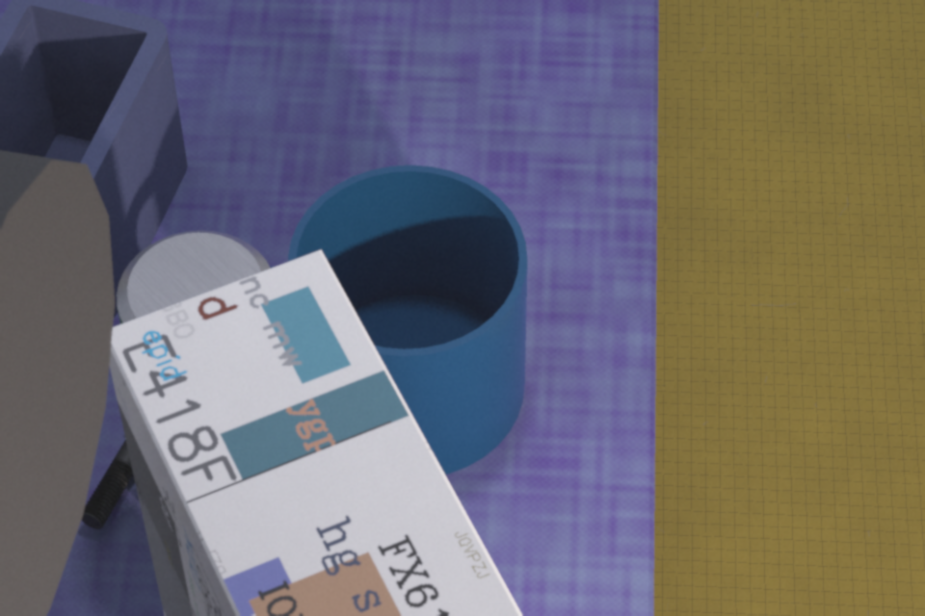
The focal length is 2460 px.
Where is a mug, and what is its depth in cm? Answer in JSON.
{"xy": [432, 291], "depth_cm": 97.2}
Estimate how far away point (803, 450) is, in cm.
186.9
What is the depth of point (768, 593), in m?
1.797
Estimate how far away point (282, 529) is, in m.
0.581
